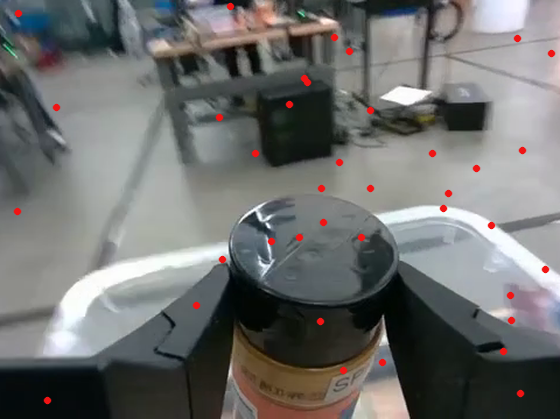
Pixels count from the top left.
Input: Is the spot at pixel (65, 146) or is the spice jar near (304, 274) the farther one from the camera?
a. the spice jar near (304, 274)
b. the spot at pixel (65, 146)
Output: b. the spot at pixel (65, 146)
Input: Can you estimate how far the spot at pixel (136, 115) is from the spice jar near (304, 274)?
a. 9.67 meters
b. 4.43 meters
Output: b. 4.43 meters
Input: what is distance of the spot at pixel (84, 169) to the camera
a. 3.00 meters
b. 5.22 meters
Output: a. 3.00 meters
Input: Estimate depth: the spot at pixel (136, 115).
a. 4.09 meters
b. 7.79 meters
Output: a. 4.09 meters
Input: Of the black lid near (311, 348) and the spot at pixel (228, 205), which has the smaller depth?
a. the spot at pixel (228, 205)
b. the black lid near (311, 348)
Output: b. the black lid near (311, 348)
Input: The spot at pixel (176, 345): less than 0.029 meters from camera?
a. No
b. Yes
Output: a. No
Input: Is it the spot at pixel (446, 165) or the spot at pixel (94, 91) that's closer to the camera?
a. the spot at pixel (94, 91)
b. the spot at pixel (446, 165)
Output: b. the spot at pixel (446, 165)
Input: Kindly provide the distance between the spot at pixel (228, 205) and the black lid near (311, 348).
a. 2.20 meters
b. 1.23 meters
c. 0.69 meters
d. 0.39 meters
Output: a. 2.20 meters
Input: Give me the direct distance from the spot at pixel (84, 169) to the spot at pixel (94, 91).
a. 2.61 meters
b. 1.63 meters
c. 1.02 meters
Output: a. 2.61 meters
